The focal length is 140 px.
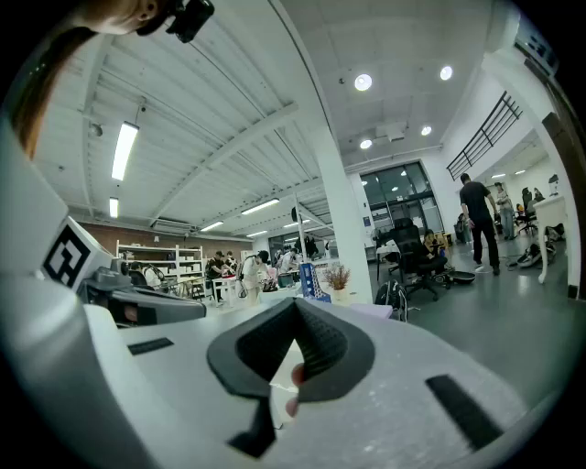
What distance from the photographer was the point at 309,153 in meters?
2.394

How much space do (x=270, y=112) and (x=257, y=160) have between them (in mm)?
1029

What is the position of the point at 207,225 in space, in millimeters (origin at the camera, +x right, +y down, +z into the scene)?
(-3222, -155, 4595)

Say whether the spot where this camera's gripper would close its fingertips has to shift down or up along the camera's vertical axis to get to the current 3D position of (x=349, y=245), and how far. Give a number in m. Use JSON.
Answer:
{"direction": "down", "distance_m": 0.101}

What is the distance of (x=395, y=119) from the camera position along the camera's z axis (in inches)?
158.49

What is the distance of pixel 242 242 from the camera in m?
6.356

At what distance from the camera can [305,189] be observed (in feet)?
11.083

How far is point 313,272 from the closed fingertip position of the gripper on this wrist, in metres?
0.876

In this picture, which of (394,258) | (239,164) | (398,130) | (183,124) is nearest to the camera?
(183,124)

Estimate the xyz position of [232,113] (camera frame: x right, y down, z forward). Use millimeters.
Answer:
(-794, -1482, 1349)

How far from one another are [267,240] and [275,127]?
5468 mm

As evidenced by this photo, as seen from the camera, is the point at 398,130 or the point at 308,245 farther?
the point at 398,130

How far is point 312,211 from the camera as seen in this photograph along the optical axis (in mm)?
2410

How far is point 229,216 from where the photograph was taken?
437.3 centimetres

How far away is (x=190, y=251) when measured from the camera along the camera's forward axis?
463.6 centimetres

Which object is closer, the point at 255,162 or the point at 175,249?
the point at 255,162

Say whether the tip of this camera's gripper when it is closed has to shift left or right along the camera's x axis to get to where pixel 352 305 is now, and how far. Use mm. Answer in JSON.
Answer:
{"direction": "right", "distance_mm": 348}

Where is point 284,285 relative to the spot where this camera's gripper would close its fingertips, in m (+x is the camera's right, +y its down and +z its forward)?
(-0.164, 0.849, 2.045)

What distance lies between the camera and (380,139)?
16.109 feet

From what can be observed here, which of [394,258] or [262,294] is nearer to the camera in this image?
[262,294]

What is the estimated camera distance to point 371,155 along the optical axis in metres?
5.751

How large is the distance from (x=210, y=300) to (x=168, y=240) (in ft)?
8.912

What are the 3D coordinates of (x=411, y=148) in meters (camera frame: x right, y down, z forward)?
(5.622, -3.911, 4.881)

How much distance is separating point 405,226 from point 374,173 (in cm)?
576.9

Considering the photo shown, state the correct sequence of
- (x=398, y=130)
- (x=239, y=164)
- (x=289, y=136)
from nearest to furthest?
(x=289, y=136) < (x=239, y=164) < (x=398, y=130)

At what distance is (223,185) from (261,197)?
112.6 cm

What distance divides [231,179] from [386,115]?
6293mm
